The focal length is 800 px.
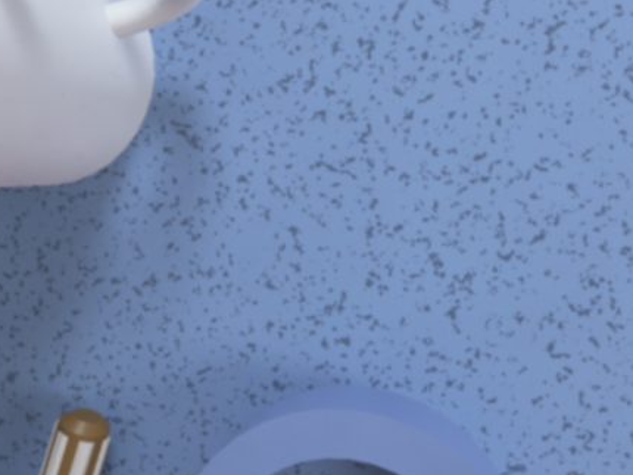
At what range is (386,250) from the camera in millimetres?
245

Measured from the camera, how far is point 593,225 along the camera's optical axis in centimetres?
23.2

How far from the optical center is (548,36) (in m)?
0.230

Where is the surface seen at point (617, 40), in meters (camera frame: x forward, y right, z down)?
(0.226, 0.086, -0.057)

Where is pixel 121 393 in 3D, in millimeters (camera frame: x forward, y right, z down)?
(266, -64, 51)

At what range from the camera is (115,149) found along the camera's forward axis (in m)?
0.252

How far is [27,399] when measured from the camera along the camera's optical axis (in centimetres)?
27.3

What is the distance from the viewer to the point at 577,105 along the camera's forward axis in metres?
0.230

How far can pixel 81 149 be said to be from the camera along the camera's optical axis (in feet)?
0.761

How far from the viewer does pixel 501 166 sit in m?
0.236

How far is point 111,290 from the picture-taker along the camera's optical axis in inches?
10.38

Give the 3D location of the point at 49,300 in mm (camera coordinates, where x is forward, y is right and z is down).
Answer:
(268, -88, 21)
